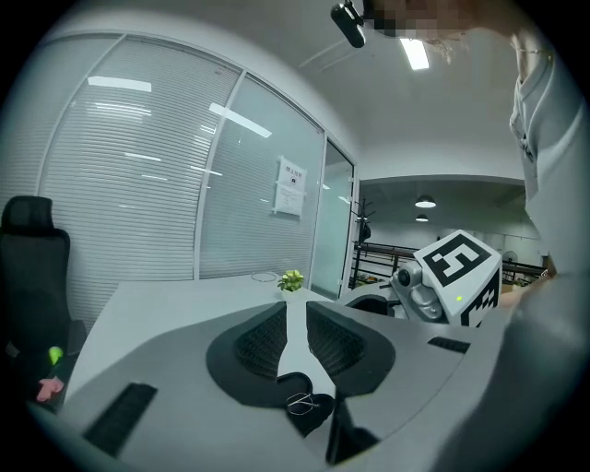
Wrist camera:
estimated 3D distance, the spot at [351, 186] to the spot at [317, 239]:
1.20 m.
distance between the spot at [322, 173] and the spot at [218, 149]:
1.05 m.
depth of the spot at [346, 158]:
1.87 m.
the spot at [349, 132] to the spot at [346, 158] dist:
0.50 m.
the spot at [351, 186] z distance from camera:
2.09 m.
